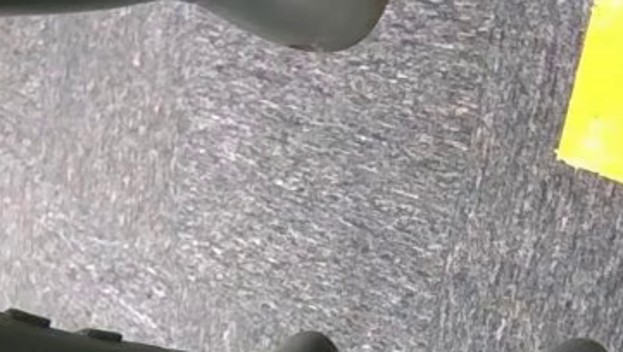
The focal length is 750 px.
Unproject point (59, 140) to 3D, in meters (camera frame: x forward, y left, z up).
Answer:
(1.425, 0.448, 0.058)

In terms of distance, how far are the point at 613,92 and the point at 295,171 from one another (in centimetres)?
42.6

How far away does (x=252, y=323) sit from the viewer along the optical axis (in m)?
1.019

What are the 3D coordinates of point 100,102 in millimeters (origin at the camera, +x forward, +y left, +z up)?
(1306, 342, 116)

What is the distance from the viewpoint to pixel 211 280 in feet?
3.575

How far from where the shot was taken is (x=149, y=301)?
121.4 cm

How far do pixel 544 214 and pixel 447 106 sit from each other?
0.518ft

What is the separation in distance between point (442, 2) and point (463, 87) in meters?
0.091

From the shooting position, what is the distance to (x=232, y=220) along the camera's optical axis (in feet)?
3.440

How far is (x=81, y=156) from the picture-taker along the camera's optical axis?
4.468 ft

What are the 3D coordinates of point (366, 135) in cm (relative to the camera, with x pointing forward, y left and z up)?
(85.7, -6.5, 4.4)

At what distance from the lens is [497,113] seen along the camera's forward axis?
725mm

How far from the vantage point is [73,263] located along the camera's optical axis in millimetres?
1403

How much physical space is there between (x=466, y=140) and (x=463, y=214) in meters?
0.075

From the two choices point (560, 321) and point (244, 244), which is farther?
point (244, 244)

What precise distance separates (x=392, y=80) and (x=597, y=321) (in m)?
0.344

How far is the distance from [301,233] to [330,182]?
3.34 inches

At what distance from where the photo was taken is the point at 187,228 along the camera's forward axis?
1.130 metres

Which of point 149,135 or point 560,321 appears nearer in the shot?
point 560,321

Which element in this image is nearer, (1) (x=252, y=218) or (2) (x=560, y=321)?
(2) (x=560, y=321)

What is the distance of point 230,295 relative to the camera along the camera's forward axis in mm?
1054
